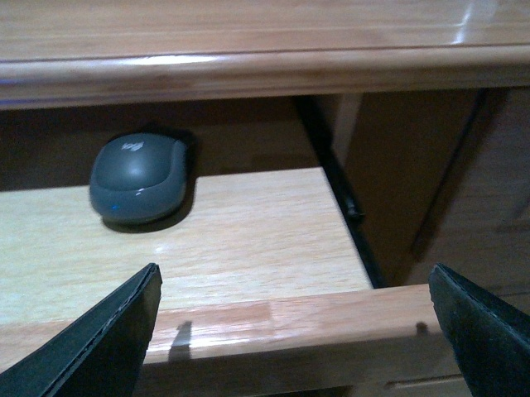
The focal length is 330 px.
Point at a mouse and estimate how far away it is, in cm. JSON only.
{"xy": [140, 188], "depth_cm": 17.7}
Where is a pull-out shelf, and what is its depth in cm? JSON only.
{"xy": [248, 232], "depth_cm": 19.0}
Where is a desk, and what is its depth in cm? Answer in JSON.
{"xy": [248, 34], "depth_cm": 20.9}
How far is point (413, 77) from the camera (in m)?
0.195
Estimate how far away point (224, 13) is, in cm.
25.5
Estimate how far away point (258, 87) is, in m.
0.188
